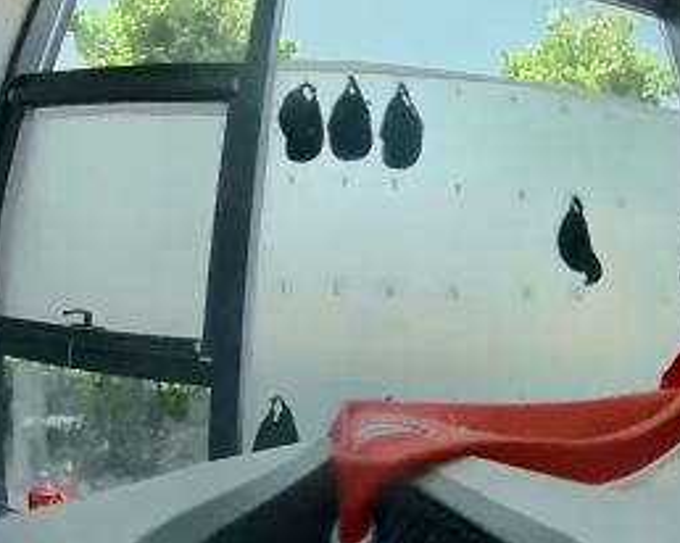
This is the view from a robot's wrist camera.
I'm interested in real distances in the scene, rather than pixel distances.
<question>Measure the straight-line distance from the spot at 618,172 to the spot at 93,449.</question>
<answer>1953 millimetres</answer>
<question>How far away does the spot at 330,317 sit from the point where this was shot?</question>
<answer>1119 millimetres</answer>
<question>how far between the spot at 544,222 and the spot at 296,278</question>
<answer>778 millimetres</answer>
